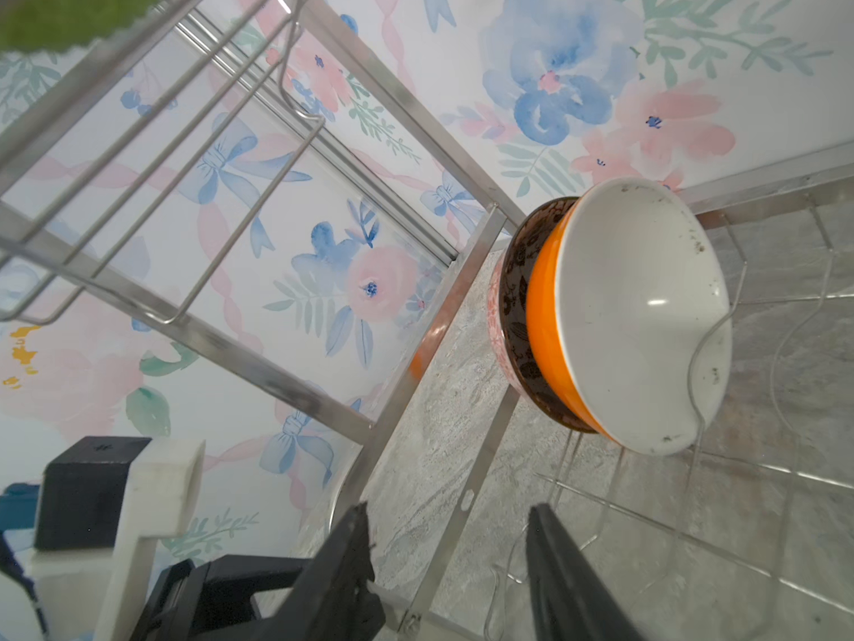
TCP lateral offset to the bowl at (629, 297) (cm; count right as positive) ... 9.5
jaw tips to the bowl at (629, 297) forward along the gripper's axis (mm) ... 112
